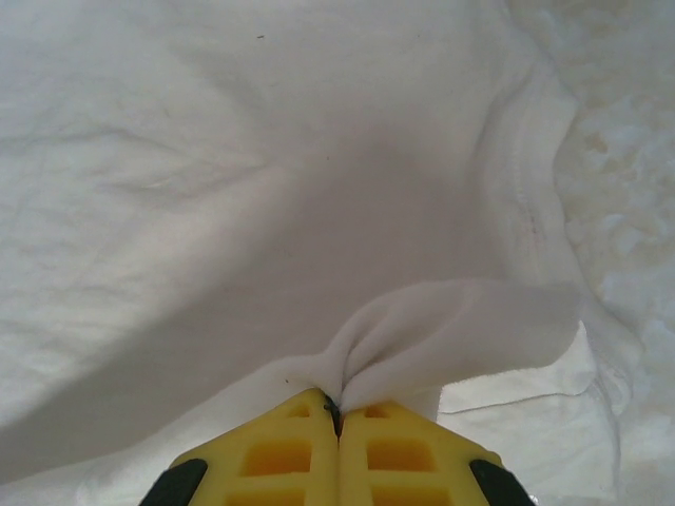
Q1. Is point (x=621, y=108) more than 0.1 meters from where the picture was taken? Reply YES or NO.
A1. YES

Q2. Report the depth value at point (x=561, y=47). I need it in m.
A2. 0.234 meters

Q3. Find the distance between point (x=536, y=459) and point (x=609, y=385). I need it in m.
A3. 0.055 meters

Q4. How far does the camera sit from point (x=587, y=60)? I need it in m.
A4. 0.232 meters

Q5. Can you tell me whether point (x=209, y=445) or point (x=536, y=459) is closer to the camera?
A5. Point (x=209, y=445)

